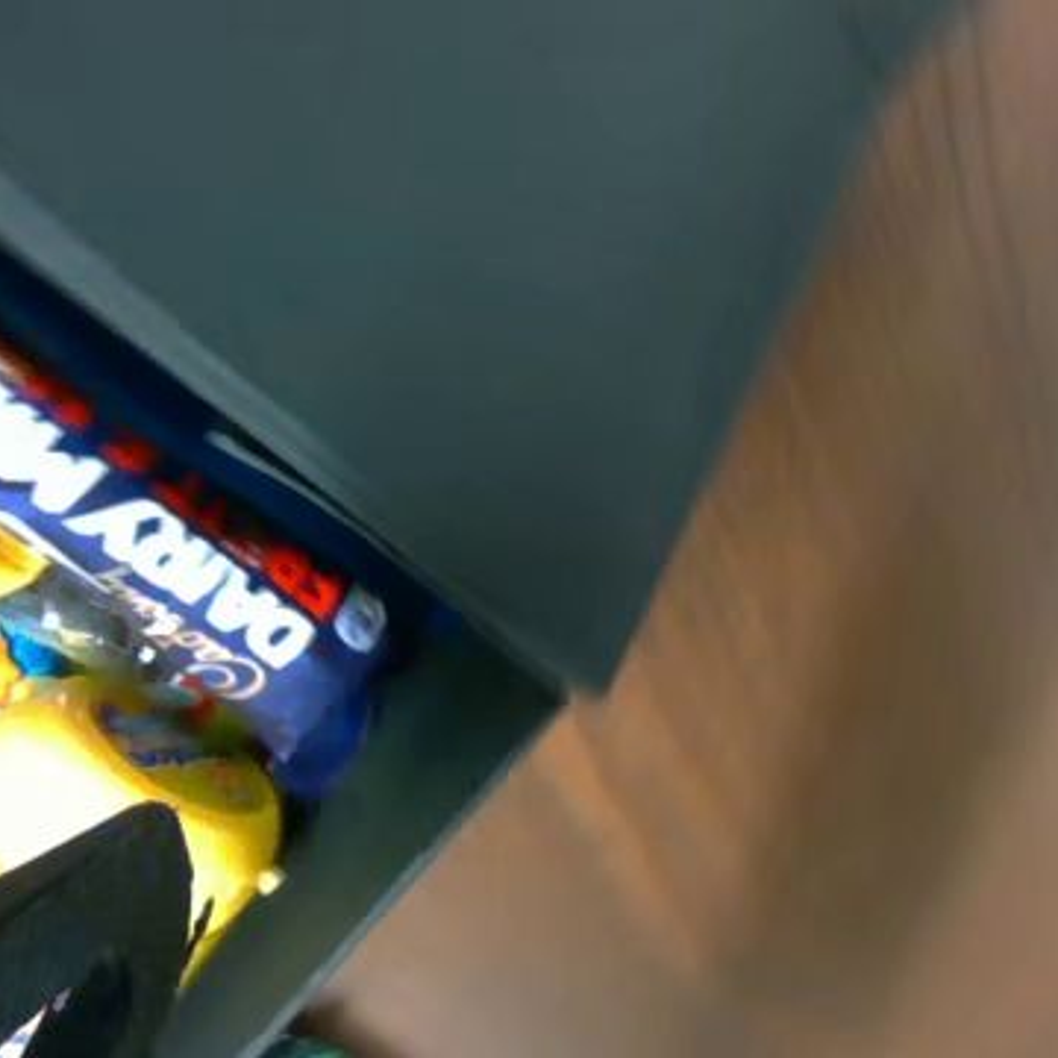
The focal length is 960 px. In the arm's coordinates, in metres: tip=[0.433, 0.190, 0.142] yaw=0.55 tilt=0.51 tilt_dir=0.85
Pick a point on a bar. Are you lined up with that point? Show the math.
Bar: at (60, 504)
Where the gripper would land: (378, 559)
Gap right in the image: about -0.052 m
Gap up in the image: about 0.021 m
Image right, in the arm's axes = (cos(yaw), sin(yaw)) = (cos(0.55), sin(0.55)) = (0.853, 0.523)
Image up, in the arm's axes = (-sin(yaw), cos(yaw)) = (-0.523, 0.853)
Move = gap right * image right + gap up * image up = -0.052 * (0.853, 0.523) + 0.021 * (-0.523, 0.853) = (-0.055, -0.009) m
Goal = tip + move = (0.433, 0.190) + (-0.055, -0.009) = (0.378, 0.181) m
Length of the move = sqrt((-0.055)^2 + (-0.009)^2) = 0.056 m
Lined up (within 0.02 m)? 0.056 >= 0.02, so no
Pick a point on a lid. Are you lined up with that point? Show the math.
Lid: at (386, 239)
Where the gripper would land: (378, 559)
Gap right in the image: about 0.007 m
Gap up in the image: about 0.061 m
Image right, in the arm's axes = (cos(yaw), sin(yaw)) = (cos(0.55), sin(0.55)) = (0.853, 0.523)
Image up, in the arm's axes = (-sin(yaw), cos(yaw)) = (-0.523, 0.853)
Move = gap right * image right + gap up * image up = 0.007 * (0.853, 0.523) + 0.061 * (-0.523, 0.853) = (-0.026, 0.056) m
Goal = tip + move = (0.433, 0.190) + (-0.026, 0.056) = (0.407, 0.246) m
Length of the move = sqrt((-0.026)^2 + 0.056^2) = 0.062 m
Lined up (within 0.02 m)? 0.062 >= 0.02, so no
